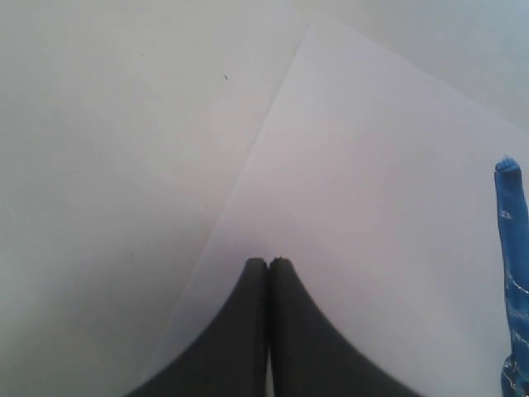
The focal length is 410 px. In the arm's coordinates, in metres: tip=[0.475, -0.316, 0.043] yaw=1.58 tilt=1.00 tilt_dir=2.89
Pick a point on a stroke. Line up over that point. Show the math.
Stroke: pixel (513, 249)
Going straight down, the gripper lands at: (257, 298)
Error right in the image ~ 0.112 m
Error up in the image ~ 0.033 m
Image right, in the arm's axes = (cos(yaw), sin(yaw)) = (cos(1.58), sin(1.58)) = (-0.009, 1.000)
Image up, in the arm's axes = (-sin(yaw), cos(yaw)) = (-1.000, -0.009)
Move = error right * image right + error up * image up = 0.112 * (-0.009, 1.000) + 0.033 * (-1.000, -0.009) = (-0.034, 0.112) m
Goal = tip + move = (0.475, -0.316) + (-0.034, 0.112) = (0.441, -0.204) m
Distance to move = sqrt((-0.034)**2 + 0.112**2) = 0.117 m
Lined up before moving (within 0.02 m)? 0.117 >= 0.02, so no
